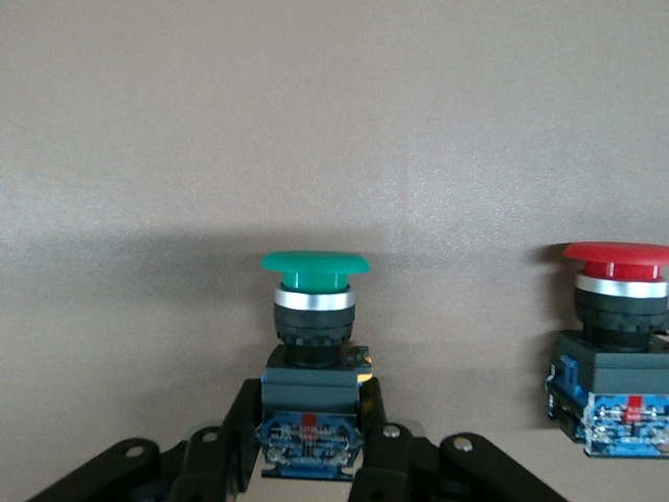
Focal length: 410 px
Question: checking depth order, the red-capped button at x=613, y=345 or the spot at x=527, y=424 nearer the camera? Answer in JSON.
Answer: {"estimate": "red-capped button at x=613, y=345"}

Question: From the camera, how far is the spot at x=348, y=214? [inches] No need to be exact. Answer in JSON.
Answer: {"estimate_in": 7}

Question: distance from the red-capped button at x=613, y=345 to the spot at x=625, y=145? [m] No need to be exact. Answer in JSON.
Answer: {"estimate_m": 0.08}

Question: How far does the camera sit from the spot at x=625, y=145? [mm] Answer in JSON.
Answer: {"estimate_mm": 167}

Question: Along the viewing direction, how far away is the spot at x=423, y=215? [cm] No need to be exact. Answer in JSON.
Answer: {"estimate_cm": 17}

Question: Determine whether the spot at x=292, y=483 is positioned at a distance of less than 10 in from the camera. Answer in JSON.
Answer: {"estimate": true}

